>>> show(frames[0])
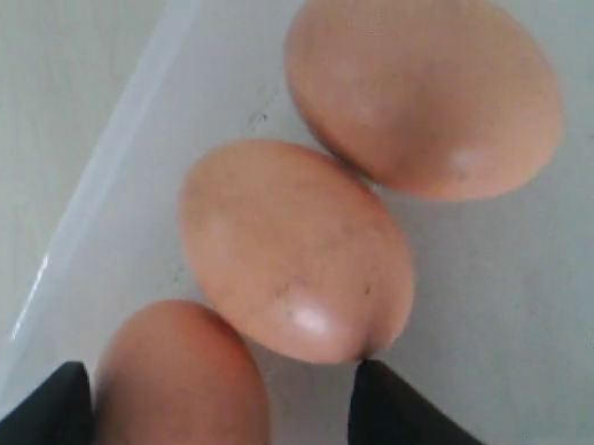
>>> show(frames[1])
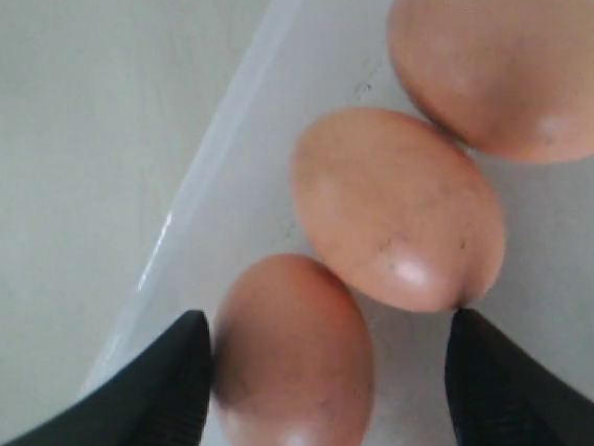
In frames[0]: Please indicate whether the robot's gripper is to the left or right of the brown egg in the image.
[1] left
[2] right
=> [1]
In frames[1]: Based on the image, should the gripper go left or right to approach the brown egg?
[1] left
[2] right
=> [2]
